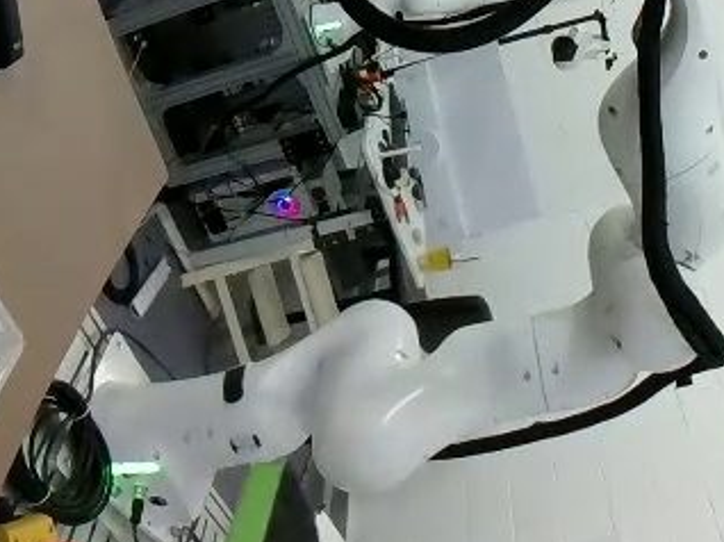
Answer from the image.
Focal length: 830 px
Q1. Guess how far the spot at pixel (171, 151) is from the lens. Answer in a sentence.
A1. I'd estimate 2.8 m.

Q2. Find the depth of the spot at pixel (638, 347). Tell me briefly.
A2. 0.8 m or so.

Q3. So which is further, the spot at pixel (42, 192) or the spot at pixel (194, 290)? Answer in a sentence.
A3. The spot at pixel (194, 290) is further away.

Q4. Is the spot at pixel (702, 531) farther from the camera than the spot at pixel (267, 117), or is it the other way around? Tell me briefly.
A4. Looks like the spot at pixel (267, 117).

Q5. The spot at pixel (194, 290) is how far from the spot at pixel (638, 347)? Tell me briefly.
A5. Somewhere around 2.4 m.

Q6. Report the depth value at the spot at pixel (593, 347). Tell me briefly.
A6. 0.8 m or so.

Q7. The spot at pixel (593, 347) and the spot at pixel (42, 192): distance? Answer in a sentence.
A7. They're about 0.6 m apart.

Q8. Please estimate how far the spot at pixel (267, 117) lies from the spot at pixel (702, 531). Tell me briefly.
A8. Around 2.0 m.

